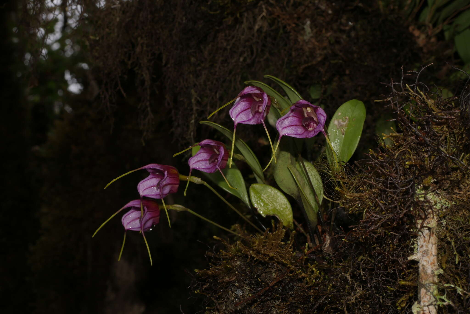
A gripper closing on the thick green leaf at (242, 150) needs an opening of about 14mm.
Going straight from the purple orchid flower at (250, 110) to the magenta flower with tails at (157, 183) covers 63mm.
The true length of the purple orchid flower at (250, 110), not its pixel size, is 42mm.
